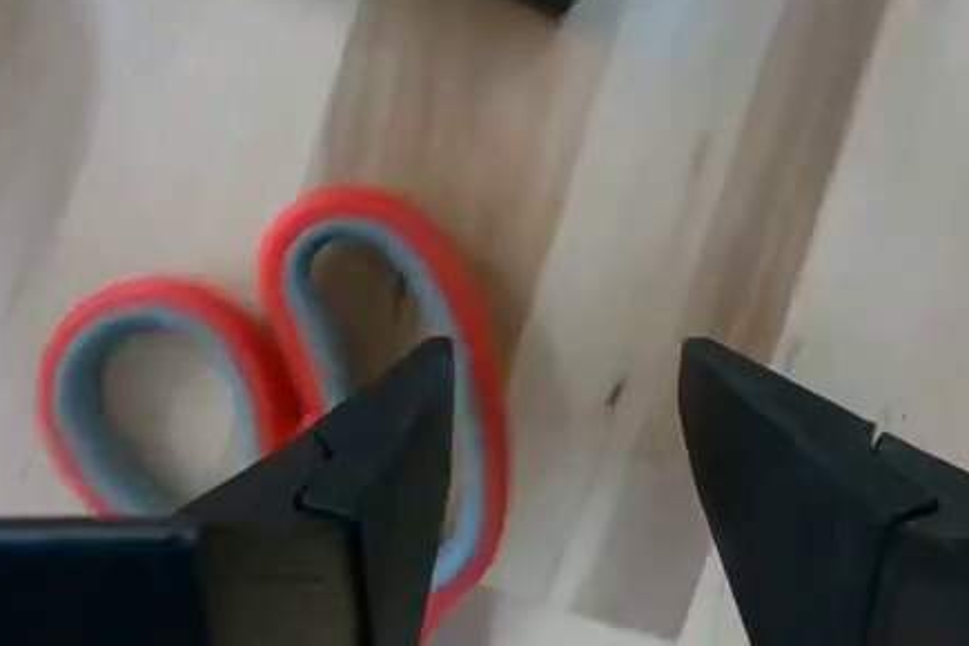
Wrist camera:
Which way is the scissors at (277,368) from the gripper, left or right?
=> Left
What's the approach distance from the fingertips to the scissors at (277,368)?
=> 0.8 cm
